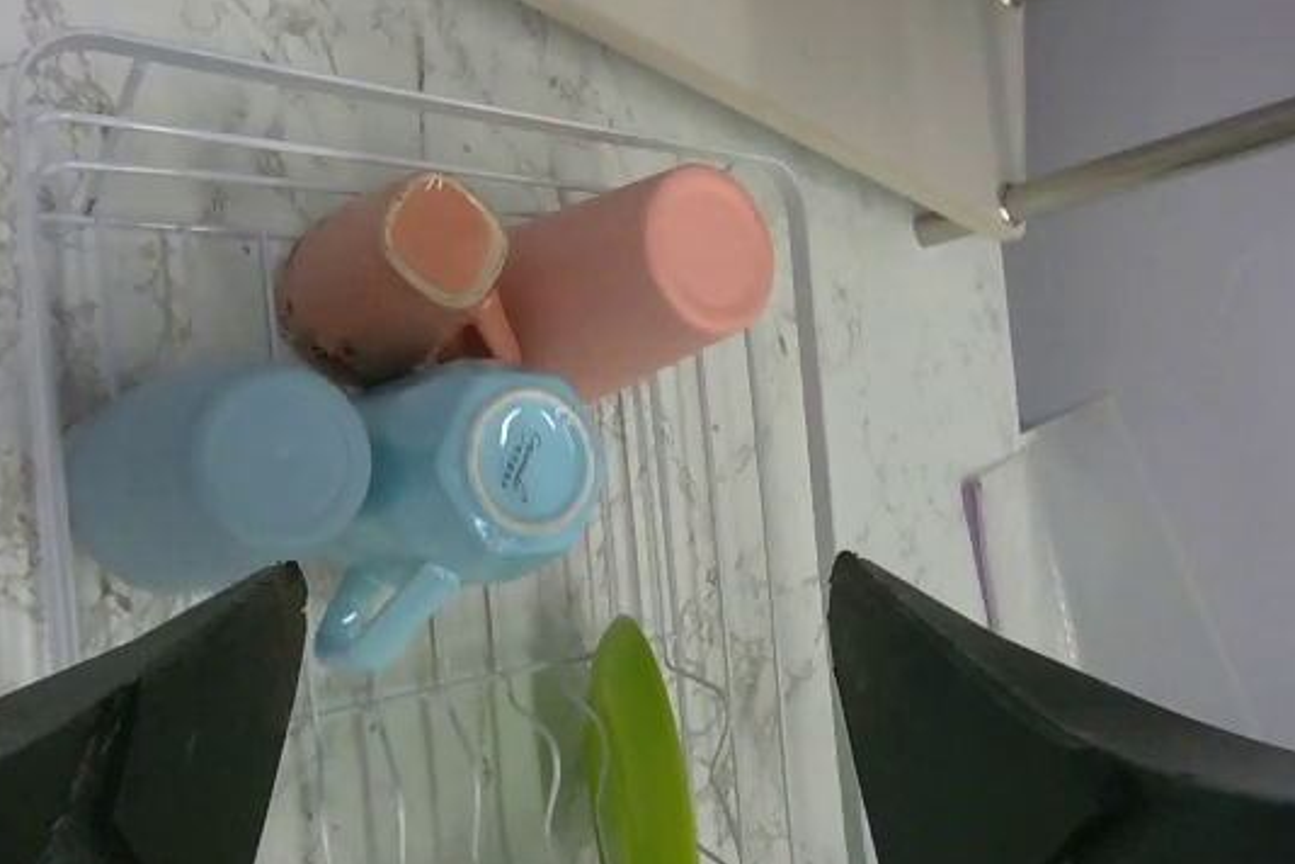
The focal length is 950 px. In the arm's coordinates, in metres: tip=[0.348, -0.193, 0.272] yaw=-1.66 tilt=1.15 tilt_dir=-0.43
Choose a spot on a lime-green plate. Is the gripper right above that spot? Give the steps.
Lime-green plate: at (643, 809)
Spot straight below the gripper: (155, 605)
Error right in the picture ≈ 0.142 m
Error up in the picture ≈ -0.072 m
Picture right, in the arm's axes = (cos(yaw), sin(yaw)) = (cos(-1.66), sin(-1.66)) = (-0.089, -0.996)
Picture up, in the arm's axes = (-sin(yaw), cos(yaw)) = (0.996, -0.089)
Move = error right × picture right + error up × picture up = 0.142 × (-0.089, -0.996) + (-0.072) × (0.996, -0.089) = (-0.084, -0.135) m
New position = tip + move = (0.348, -0.193) + (-0.084, -0.135) = (0.264, -0.328) m
Distance to move = √((-0.084)² + (-0.135)²) = 0.159 m
Lined up (within 0.02 m)? 0.159 ≥ 0.02, so no
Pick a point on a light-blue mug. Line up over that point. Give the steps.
Light-blue mug: at (488, 462)
Spot straight below the gripper: (155, 605)
Error right in the picture ≈ 0.062 m
Error up in the picture ≈ 0.043 m
Picture right, in the arm's axes = (cos(yaw), sin(yaw)) = (cos(-1.66), sin(-1.66)) = (-0.089, -0.996)
Picture up, in the arm's axes = (-sin(yaw), cos(yaw)) = (0.996, -0.089)
Move = error right × picture right + error up × picture up = 0.062 × (-0.089, -0.996) + 0.043 × (0.996, -0.089) = (0.037, -0.066) m
New position = tip + move = (0.348, -0.193) + (0.037, -0.066) = (0.385, -0.259) m
Distance to move = √(0.037² + (-0.066)²) = 0.076 m
Lined up already (within 0.02 m)? 0.076 ≥ 0.02, so no
